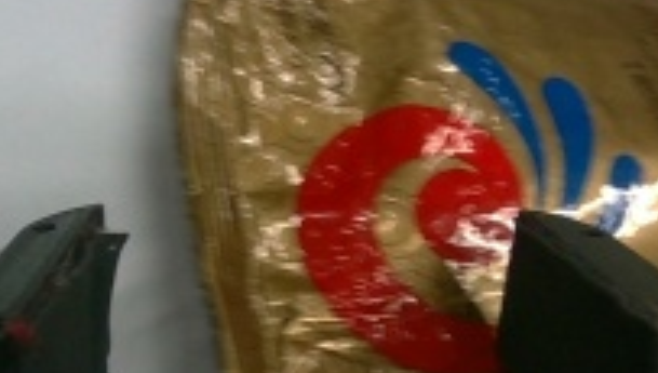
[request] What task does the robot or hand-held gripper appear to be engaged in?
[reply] Possibly approaching or grasping a package
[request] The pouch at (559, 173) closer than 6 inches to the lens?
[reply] Yes
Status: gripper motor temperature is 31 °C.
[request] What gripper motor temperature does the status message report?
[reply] The reported gripper motor temperature is 31 °C.
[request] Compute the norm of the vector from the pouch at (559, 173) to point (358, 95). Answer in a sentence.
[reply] The distance separating the pouch at (559, 173) and point (358, 95) is roughly 1.3 inches.
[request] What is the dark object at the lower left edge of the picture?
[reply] A gripper finger
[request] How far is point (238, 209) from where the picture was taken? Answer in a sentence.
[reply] The range from the camera to point (238, 209) is 3.8 inches.
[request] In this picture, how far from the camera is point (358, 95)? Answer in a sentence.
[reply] The camera sees point (358, 95) at a depth of 4.3 inches.
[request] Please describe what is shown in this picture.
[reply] The picture shows a close view of a shiny, crinkled gold package with a red swirl and blue streaks, lying on a pale surface, with dark gripper fingers at the lower left and lower right.
